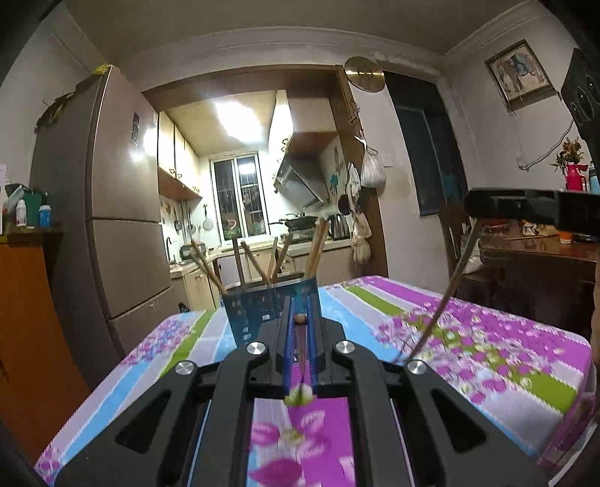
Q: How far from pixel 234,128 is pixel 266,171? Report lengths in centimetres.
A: 99 cm
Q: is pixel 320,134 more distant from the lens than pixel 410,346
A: Yep
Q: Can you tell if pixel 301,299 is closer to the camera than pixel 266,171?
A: Yep
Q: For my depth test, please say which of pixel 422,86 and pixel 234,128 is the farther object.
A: Pixel 234,128
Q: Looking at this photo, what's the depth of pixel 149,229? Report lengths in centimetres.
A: 93 cm
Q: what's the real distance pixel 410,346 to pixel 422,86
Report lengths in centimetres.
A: 241 cm
